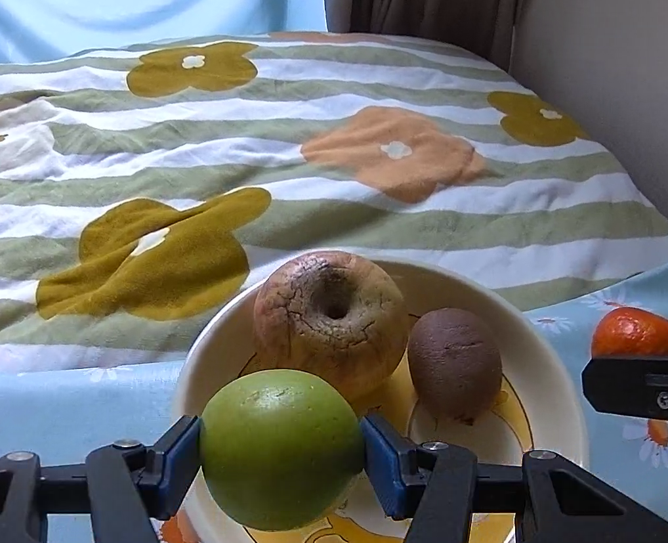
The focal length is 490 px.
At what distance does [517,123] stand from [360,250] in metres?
0.521

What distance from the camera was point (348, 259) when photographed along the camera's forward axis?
0.742ft

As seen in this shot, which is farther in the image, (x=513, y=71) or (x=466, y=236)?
(x=513, y=71)

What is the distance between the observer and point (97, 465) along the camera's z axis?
0.087 metres

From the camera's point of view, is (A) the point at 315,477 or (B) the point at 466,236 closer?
(A) the point at 315,477

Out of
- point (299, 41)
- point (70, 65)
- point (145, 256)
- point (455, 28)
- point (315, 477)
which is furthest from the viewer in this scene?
point (455, 28)

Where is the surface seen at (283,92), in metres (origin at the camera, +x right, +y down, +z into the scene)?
(-0.087, -0.334, 0.864)

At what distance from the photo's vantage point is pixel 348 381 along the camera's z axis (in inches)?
8.09

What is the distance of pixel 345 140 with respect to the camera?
76.9 centimetres

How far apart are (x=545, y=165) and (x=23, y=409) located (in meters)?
0.810

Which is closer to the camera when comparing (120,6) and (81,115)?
(81,115)

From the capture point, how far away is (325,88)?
88.9cm

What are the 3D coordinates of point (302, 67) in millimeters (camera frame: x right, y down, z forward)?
(-55, -415, 935)

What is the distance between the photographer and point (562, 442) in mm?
216

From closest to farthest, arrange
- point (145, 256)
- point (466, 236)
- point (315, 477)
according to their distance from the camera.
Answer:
point (315, 477) < point (145, 256) < point (466, 236)

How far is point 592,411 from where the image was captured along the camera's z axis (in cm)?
26.1

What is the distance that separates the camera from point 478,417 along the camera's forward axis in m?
0.222

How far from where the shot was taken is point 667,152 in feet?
2.727

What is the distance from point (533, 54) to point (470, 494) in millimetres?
1403

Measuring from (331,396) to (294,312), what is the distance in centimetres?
7.6

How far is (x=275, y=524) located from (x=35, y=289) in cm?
51.3

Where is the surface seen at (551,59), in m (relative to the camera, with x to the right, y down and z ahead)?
(0.591, -0.572, 1.133)

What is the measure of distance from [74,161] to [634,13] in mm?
1158
